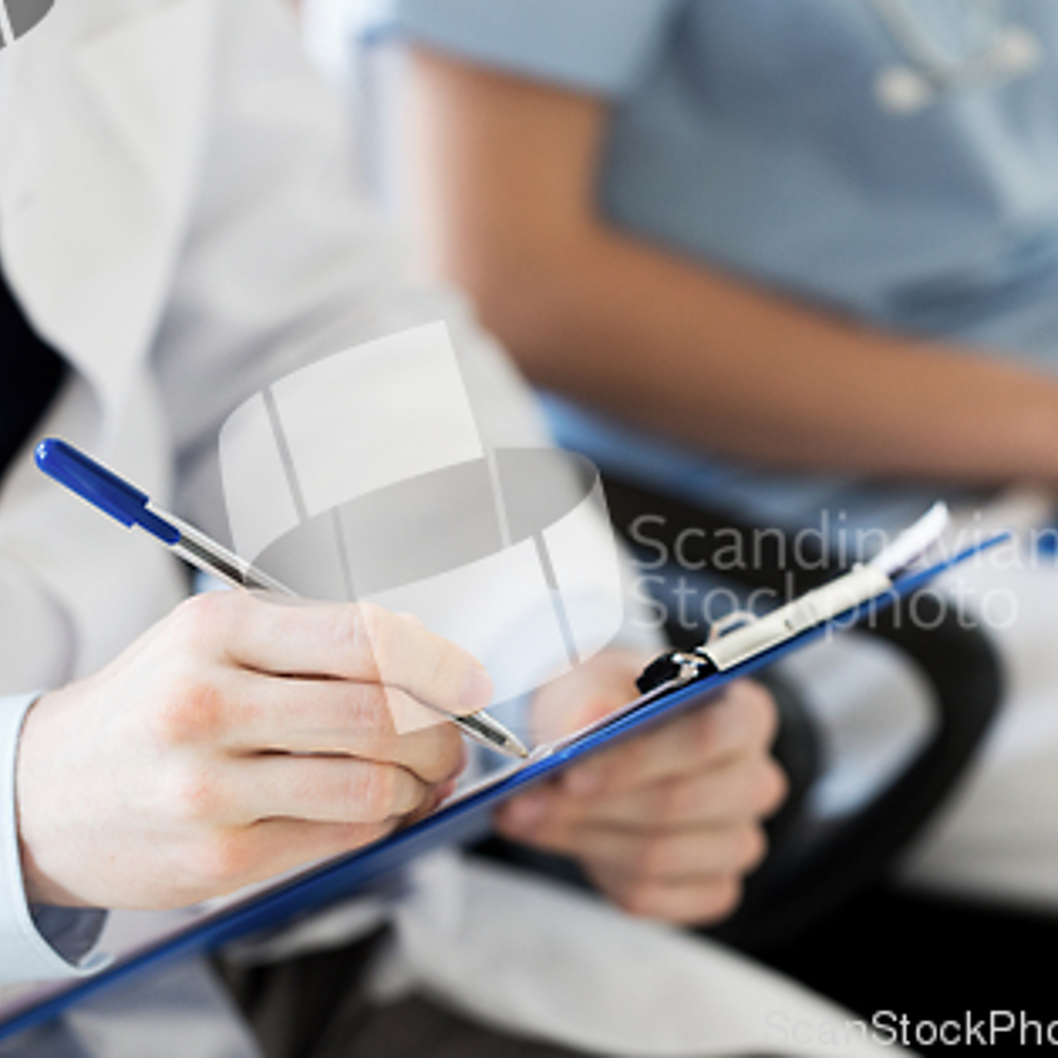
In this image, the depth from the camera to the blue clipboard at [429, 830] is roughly 21.7 inches.
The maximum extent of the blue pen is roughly 4.8 inches.
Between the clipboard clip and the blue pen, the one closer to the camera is the blue pen.
